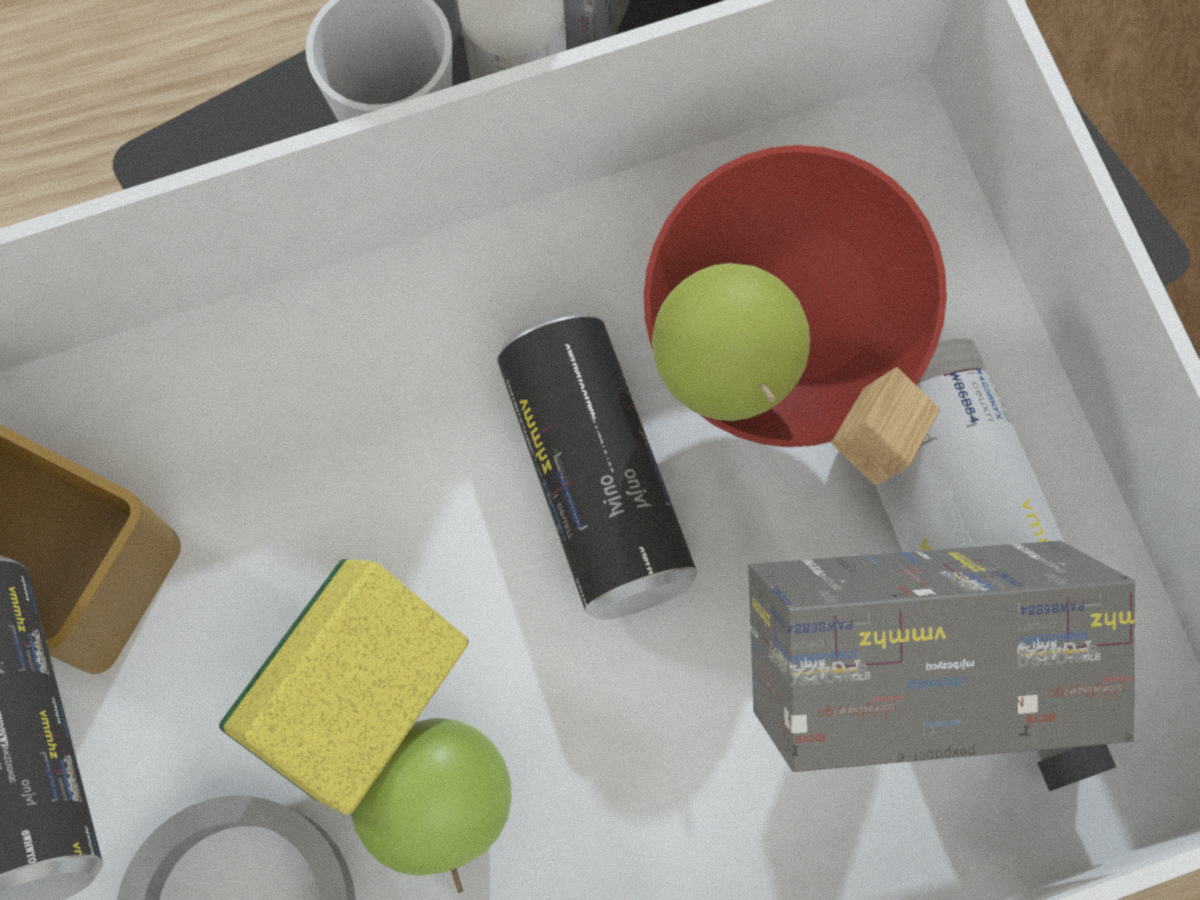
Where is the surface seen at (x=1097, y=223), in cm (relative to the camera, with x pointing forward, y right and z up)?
(68.2, 21.2, 9.6)

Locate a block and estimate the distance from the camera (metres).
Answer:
(886, 426), 0.645 metres

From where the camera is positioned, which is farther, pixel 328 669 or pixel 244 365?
pixel 244 365

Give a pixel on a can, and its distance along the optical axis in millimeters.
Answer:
(595,466), 705 millimeters

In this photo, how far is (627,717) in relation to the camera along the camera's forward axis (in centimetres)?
72.6

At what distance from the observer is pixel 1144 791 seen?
2.342ft

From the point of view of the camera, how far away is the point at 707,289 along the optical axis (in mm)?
658

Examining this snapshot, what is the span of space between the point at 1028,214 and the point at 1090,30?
821 millimetres

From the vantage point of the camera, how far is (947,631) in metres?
0.59

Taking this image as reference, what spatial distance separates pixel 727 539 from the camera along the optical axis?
0.75m

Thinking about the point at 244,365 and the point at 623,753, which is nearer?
the point at 623,753

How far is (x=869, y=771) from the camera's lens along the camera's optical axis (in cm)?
71.8

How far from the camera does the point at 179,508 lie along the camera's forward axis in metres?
0.76

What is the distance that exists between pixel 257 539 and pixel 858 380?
0.29 metres

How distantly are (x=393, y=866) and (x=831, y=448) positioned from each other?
0.913 ft

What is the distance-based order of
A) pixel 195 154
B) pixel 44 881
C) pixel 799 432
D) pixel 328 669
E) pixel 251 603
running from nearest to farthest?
pixel 44 881
pixel 328 669
pixel 799 432
pixel 251 603
pixel 195 154

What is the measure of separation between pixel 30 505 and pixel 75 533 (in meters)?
0.03

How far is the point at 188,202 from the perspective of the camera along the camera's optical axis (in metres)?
0.69

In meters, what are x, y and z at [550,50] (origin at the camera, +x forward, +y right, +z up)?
(0.738, -0.023, 0.184)
